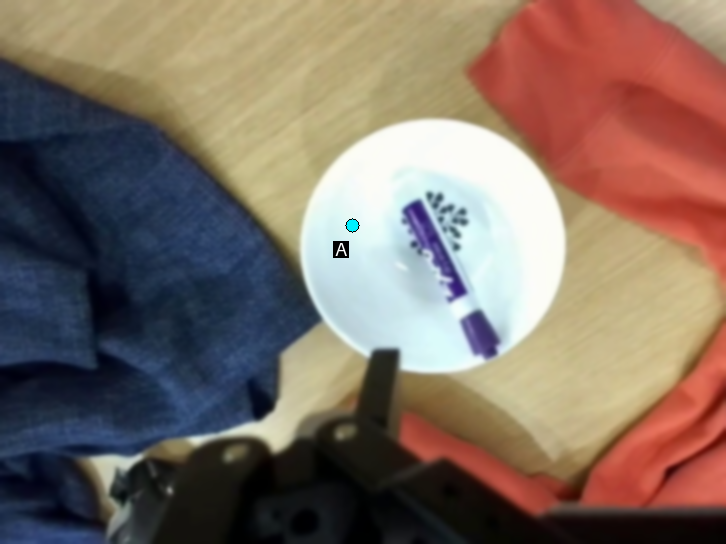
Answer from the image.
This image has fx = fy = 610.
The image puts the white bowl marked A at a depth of 37.7 centimeters.
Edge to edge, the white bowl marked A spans 14.7 centimeters.
